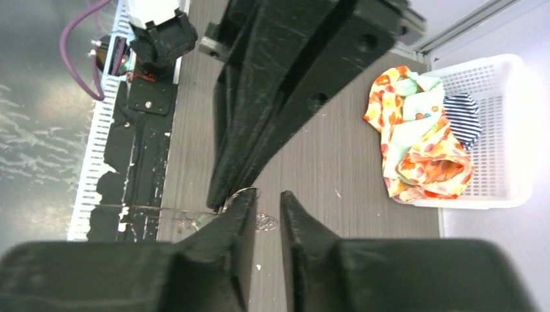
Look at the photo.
Which of the spot at pixel (151, 55) and the spot at pixel (422, 177) is the camera farther from? Format: JSON
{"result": "spot at pixel (422, 177)"}
Identify whichever of the spot at pixel (123, 253) and the spot at pixel (325, 114) lies farther from the camera. Format: JSON
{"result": "spot at pixel (325, 114)"}
What is the true 3D distance from the spot at pixel (275, 208) to the spot at pixel (151, 55)? [mm] Format: JSON
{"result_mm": 357}
What's the straight distance from the spot at pixel (317, 208) over to the spot at pixel (93, 89)? [mm] Format: JSON
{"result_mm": 486}
